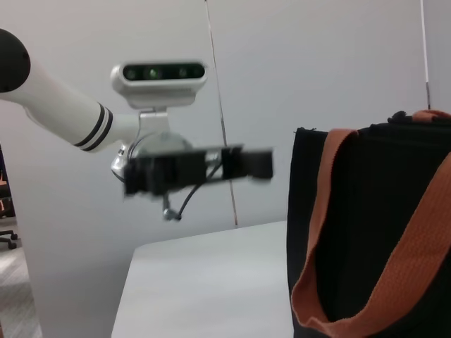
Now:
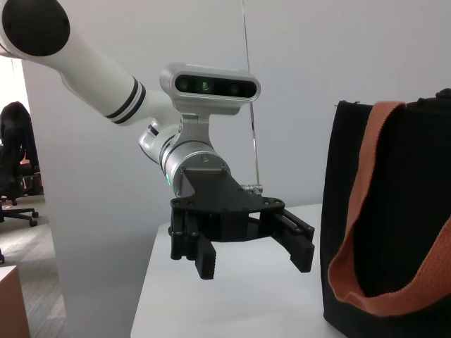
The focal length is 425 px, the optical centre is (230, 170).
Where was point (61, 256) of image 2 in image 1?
[36, 284]
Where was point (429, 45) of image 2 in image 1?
[391, 60]
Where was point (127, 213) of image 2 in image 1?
[102, 237]
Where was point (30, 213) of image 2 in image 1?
[9, 236]
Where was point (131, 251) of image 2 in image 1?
[107, 275]
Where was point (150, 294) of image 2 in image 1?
[123, 322]
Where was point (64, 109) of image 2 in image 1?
[33, 136]
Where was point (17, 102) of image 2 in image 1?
out of view
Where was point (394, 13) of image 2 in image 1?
[355, 30]
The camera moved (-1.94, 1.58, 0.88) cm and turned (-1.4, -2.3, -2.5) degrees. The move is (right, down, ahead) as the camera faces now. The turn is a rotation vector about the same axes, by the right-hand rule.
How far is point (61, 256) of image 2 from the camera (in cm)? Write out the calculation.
In image 1: (36, 284)
Lens distortion: small
Without the rotation = (36, 284) rotated by (1.4, 2.3, 2.5) degrees = (53, 263)
Parallax in x = 53 - 61 = -8 px, too small to triangulate
Depth by eye: about 82.7 cm
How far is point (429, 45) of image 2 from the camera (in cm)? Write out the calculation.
In image 1: (391, 60)
Lens distortion: small
Without the rotation = (391, 60) rotated by (1.4, 2.3, 2.5) degrees = (417, 55)
Parallax in x = 417 - 429 = -12 px
Pixels from centre = 417 - 230 = 187 px
Depth = (focal length * move right - pixels from centre * move ahead) / parallax = (425 * (-1.94) - 187 * 0.88) / (-12) = (-824.5 - 164.56) / (-12) = -989.06 / (-12) = 82.4 cm
